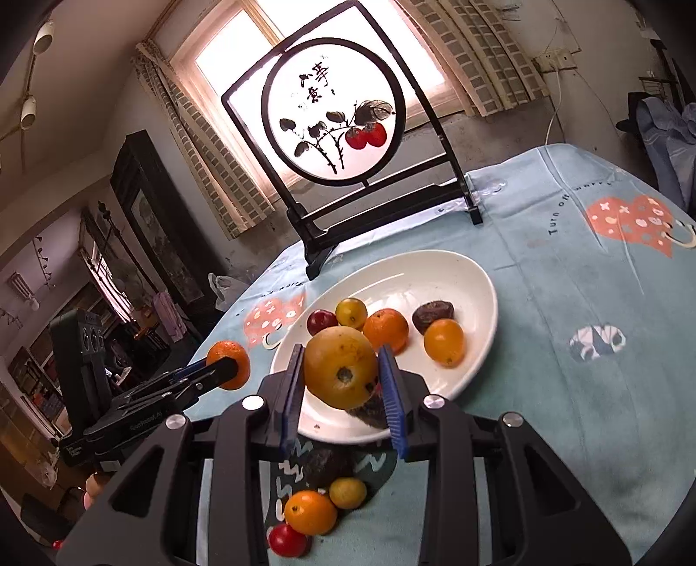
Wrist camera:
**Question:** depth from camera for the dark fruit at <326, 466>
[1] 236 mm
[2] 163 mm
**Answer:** [2]

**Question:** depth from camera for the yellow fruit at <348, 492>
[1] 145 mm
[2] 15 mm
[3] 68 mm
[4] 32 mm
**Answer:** [1]

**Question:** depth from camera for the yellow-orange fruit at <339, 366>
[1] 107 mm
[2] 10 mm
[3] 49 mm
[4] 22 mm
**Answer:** [1]

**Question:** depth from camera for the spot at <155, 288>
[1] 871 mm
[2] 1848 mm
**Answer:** [2]

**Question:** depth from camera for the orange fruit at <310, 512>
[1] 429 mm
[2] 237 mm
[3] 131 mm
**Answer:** [3]

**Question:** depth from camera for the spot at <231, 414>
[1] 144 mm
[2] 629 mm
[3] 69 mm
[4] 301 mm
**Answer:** [3]

